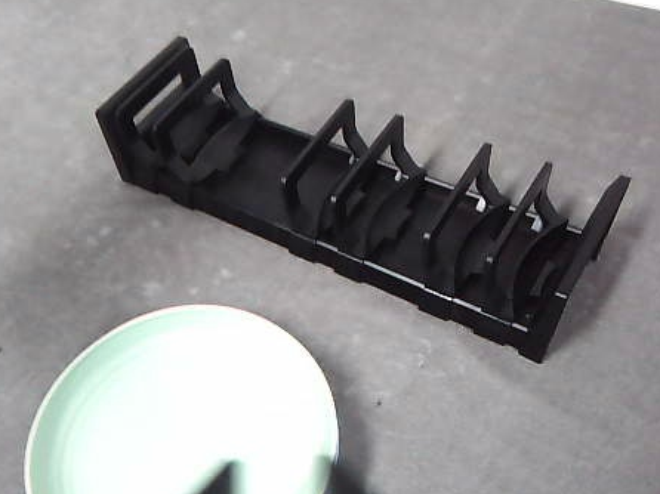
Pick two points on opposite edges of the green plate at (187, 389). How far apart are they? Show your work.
Physical size: about 20.2 cm
Edge pixels: (29, 439), (336, 449)
Size in pixels = sqrt((336 - 29)^2 + (449 - 439)^2) = 307 px
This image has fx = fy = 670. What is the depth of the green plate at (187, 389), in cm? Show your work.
Depth = focal length * physical size / size in pixels = 670 * 20.2 / 307 = 44.1 cm
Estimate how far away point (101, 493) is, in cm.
44.3
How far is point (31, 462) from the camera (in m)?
0.433
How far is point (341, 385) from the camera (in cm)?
48.0
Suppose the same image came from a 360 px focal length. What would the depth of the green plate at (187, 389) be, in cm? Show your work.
Depth = focal length * physical size / size in pixels = 360 * 20.2 / 307 = 23.7 cm
